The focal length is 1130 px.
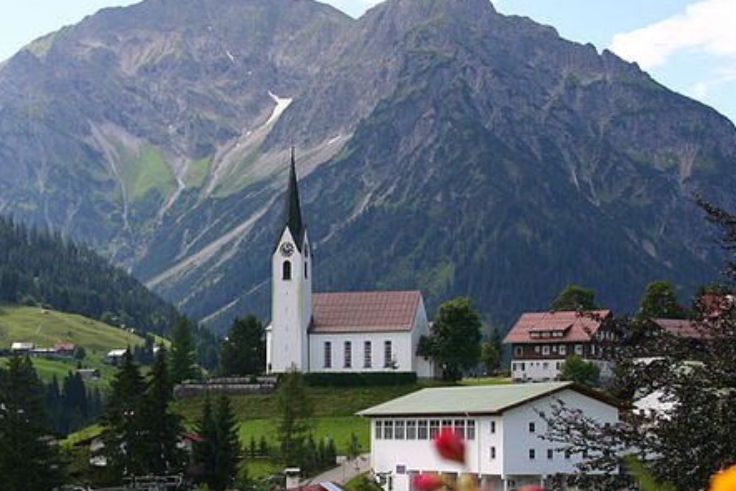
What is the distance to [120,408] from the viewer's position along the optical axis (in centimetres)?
6581

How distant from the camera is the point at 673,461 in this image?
1772 cm

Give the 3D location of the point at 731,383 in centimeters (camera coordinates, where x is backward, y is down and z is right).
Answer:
(-1842, 221, 575)

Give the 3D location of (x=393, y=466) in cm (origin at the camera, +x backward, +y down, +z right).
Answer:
(-6941, 1366, 158)

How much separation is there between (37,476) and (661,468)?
49993 millimetres

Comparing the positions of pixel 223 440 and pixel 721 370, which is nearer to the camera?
pixel 721 370

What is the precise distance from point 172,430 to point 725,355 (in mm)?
51374

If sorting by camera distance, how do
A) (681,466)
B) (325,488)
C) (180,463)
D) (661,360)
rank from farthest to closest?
(180,463) > (325,488) > (661,360) > (681,466)

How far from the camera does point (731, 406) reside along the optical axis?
17.4 metres

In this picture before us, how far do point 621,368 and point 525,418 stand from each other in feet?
148

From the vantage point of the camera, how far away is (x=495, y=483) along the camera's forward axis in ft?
221

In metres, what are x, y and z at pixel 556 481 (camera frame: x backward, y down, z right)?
(-19.12, 3.98, 3.16)

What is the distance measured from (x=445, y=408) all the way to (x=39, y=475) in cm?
2442

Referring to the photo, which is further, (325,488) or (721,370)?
(325,488)

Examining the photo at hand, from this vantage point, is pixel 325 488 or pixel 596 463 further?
pixel 325 488

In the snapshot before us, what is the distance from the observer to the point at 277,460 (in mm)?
78546

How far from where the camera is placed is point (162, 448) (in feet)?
214

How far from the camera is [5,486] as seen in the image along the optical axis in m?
60.5

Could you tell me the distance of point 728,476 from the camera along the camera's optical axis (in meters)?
2.48

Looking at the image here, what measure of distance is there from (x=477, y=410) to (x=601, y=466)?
47009 millimetres

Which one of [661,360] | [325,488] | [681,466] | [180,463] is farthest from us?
[180,463]

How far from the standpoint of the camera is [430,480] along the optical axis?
3195mm

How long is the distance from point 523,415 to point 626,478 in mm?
47257
